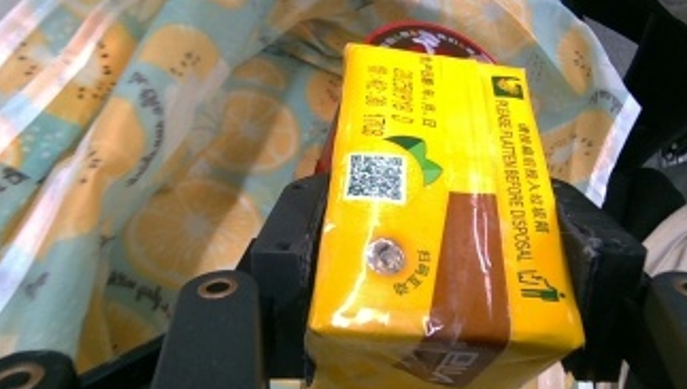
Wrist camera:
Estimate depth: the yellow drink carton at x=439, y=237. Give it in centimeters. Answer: 7.2 centimeters
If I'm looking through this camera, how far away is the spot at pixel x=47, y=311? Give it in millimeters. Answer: 109 millimeters
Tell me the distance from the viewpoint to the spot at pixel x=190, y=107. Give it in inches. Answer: 6.0 inches
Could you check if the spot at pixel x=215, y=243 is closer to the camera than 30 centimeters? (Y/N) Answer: Y
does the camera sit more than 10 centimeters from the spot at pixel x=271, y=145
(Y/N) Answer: Y
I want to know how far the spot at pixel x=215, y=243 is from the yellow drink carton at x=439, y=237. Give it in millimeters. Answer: 139 millimeters
